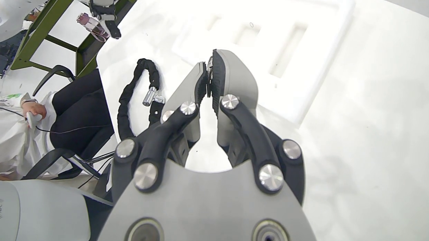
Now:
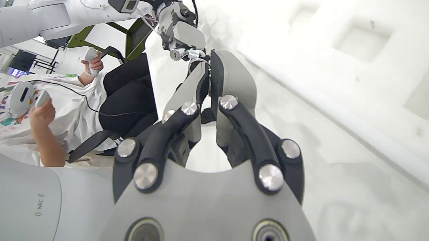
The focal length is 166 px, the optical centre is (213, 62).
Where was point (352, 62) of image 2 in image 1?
[243, 50]
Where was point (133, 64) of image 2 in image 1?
[85, 79]
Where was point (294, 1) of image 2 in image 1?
[212, 13]
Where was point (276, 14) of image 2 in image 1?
[200, 23]
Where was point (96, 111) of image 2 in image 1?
[47, 131]
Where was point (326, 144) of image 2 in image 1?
hidden
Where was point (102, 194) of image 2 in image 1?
[60, 201]
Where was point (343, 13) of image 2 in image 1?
[239, 19]
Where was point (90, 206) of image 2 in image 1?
[50, 211]
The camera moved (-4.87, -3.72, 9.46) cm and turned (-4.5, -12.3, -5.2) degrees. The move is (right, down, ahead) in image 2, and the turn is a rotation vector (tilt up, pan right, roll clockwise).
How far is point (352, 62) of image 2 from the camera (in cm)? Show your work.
Same point in image 1: (243, 50)
Lens distortion: too large to triangulate
Estimated depth ≈ 18.9 cm
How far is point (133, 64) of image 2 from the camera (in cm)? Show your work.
Same point in image 1: (85, 79)
Lens distortion: small
With the camera's turn undone = (85, 79) rotated by (4.5, 12.3, 5.2) degrees = (134, 56)
Disparity in y = 56 - 64 = -8 px, too small to triangulate
Estimated depth ≈ 80.0 cm
